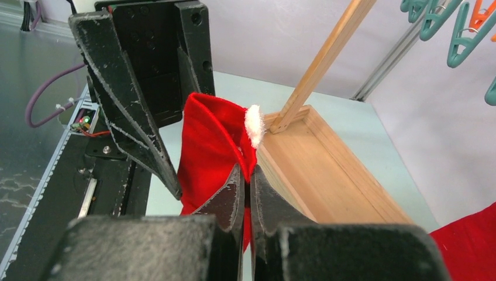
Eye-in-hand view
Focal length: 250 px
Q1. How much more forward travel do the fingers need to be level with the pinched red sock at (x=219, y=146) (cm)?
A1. 1.1cm

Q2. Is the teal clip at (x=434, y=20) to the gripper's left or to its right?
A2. right

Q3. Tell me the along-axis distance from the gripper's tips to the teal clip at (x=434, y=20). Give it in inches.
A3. 7.9in

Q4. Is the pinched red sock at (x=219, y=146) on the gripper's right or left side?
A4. left

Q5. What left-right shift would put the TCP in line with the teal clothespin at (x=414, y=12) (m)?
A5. right: 0.222m

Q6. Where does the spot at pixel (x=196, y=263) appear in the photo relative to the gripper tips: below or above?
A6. below

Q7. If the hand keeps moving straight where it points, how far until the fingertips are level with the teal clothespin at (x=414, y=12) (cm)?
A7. 26.3cm

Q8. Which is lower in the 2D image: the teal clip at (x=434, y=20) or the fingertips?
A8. the fingertips

